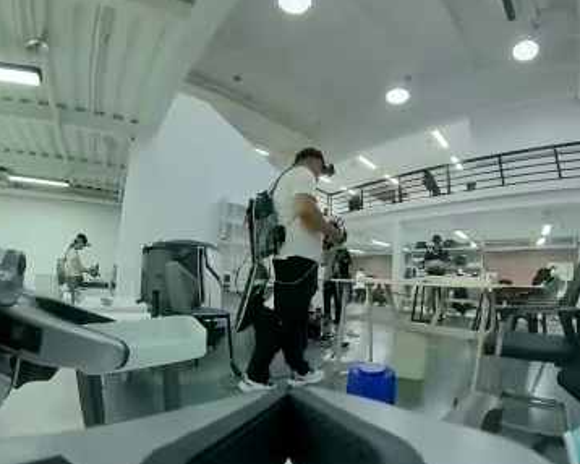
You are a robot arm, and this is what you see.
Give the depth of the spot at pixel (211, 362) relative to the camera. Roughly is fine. 1.75 m
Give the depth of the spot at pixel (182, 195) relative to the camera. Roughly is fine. 2.95 m
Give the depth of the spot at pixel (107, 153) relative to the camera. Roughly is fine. 3.43 m
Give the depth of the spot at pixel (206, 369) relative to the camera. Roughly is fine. 1.60 m
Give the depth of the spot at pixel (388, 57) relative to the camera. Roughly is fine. 4.37 m
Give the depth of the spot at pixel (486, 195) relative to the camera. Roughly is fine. 4.11 m
